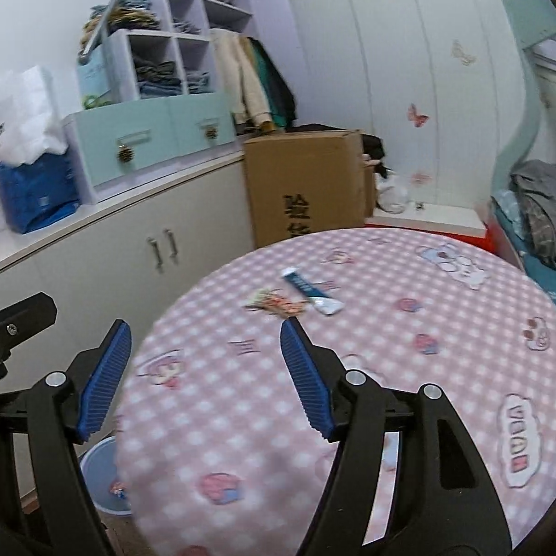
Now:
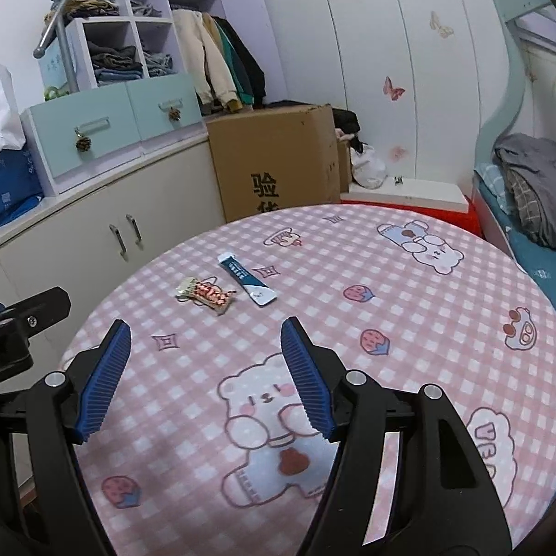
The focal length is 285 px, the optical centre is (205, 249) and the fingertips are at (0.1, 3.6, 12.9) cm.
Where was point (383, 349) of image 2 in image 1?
[433, 350]
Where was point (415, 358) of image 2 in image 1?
[458, 356]
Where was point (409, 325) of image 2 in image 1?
[451, 331]
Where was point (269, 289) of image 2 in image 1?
[333, 301]
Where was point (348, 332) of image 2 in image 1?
[403, 336]
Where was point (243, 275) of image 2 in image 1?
[309, 288]
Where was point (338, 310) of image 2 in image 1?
[393, 318]
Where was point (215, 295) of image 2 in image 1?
[287, 305]
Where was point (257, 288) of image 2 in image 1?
[322, 300]
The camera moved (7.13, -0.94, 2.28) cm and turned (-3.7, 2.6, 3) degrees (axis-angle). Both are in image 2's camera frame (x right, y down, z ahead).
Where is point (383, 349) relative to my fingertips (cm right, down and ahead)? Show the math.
Same point in image 1: (433, 350)
Lens distortion: too large to triangulate
Depth ≈ 19.4 cm
Right of the camera ≈ 14.9 cm
Down from the camera ≈ 8.4 cm
Offset = (right, down, depth) − fingertips = (14.9, 8.4, 19.4) − (0.1, 3.6, 12.9) = (14.8, 4.8, 6.5) cm
Between the fingers? no
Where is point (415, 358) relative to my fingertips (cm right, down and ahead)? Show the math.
Same point in image 1: (458, 356)
Lens distortion: too large to triangulate
Depth ≈ 17.3 cm
Right of the camera ≈ 17.2 cm
Down from the camera ≈ 8.9 cm
Offset = (right, down, depth) − fingertips = (17.2, 8.9, 17.3) − (0.1, 3.6, 12.9) = (17.1, 5.3, 4.4) cm
Between the fingers? no
